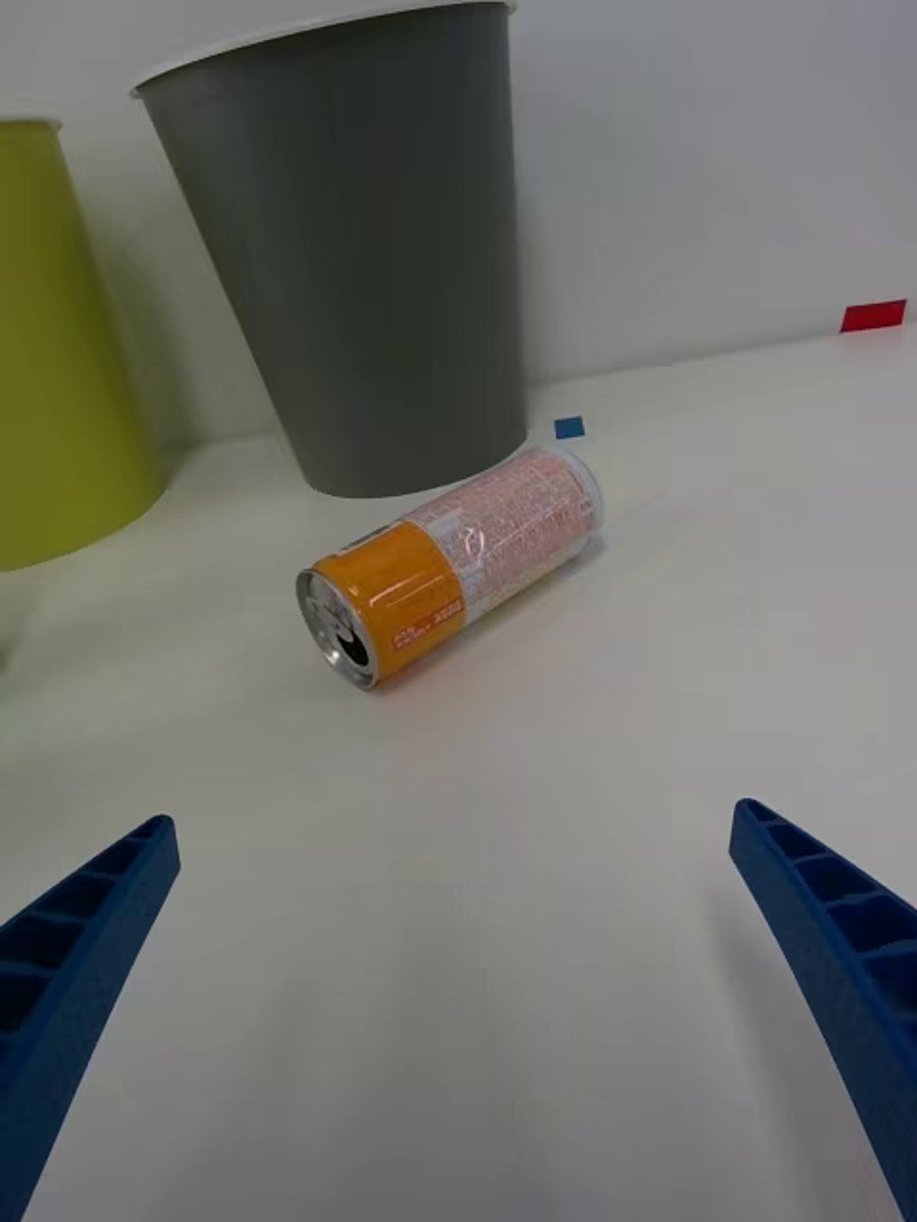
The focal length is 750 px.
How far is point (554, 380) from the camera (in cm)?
59.3
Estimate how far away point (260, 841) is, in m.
0.241
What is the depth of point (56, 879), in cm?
24.3
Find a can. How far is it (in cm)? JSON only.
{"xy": [455, 558], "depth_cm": 28.9}
